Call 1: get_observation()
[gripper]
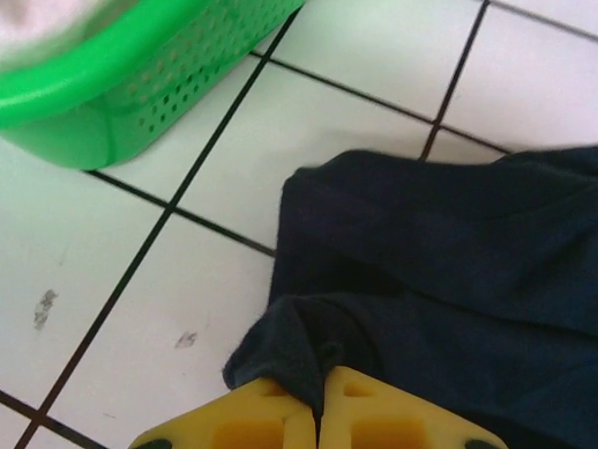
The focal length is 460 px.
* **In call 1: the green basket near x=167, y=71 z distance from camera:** 0.182 meters
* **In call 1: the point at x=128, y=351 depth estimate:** 0.189 meters
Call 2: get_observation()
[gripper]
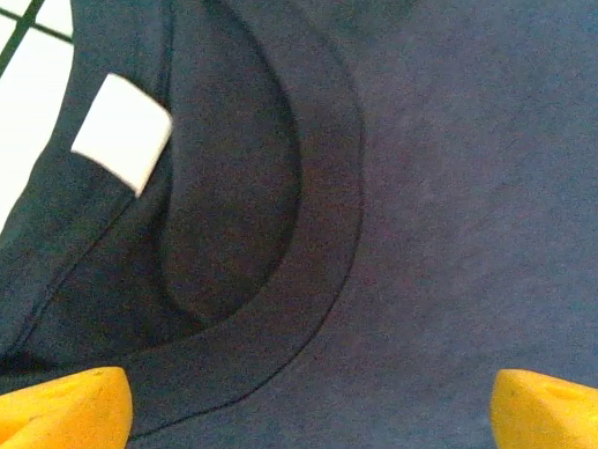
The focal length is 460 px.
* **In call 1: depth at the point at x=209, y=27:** 0.184 meters
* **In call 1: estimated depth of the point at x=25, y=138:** 0.173 meters
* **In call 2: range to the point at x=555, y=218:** 0.177 meters
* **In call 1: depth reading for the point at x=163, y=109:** 0.203 meters
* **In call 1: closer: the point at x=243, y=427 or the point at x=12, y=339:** the point at x=243, y=427
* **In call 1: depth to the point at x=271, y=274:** 0.200 meters
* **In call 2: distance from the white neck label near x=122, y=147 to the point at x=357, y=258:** 0.084 meters
